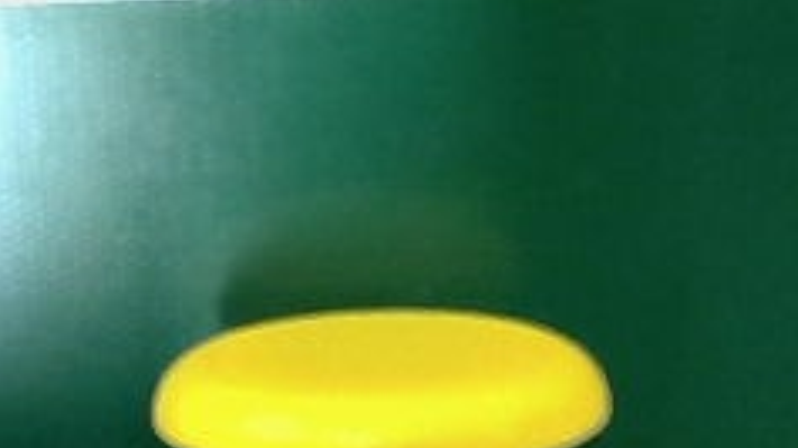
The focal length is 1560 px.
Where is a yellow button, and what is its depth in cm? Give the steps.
Location: (385, 399)
Endpoints: (156, 421), (604, 421)
Span in pixels = 604 − 156 = 448 px
True span ≈ 4.0 cm
Distance from the camera = focal length × true span ÷ span in pixels = 1560 × 4.0 ÷ 448 = 13.9 cm
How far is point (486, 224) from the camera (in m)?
0.162
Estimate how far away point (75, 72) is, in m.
0.159
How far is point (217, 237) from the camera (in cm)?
16.2
